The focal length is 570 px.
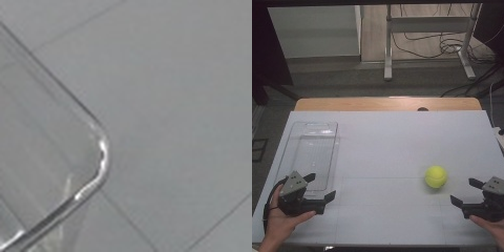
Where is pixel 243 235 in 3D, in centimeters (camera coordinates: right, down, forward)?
(3.6, 3.4, 18.4)

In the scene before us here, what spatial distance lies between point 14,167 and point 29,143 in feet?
0.035

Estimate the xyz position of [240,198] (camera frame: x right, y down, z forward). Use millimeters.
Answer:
(36, 23, 192)

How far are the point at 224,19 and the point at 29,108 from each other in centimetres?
9.5

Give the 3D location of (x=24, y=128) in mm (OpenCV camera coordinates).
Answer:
(-35, 1, 190)

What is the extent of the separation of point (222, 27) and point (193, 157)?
0.067m

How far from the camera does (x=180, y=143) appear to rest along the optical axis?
0.654 ft

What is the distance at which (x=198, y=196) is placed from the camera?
0.189 m

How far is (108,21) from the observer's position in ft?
0.743

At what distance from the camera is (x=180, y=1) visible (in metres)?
0.242

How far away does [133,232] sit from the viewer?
0.582ft

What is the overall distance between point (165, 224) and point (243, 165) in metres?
0.038

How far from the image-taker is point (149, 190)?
0.612 feet

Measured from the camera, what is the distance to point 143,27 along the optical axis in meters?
0.228

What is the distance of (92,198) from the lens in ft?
0.594

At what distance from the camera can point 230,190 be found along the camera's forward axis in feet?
0.632

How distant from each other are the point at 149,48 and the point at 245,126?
47 millimetres
